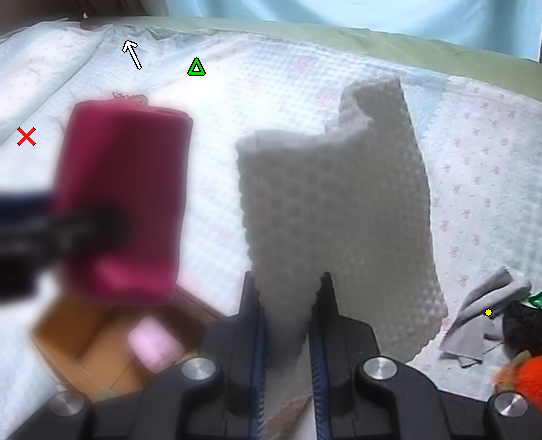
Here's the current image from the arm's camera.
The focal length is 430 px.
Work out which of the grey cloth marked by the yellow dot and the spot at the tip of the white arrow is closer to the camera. the grey cloth marked by the yellow dot
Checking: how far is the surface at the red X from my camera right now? 38 inches
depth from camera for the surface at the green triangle 36 inches
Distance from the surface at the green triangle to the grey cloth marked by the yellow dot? 31 inches
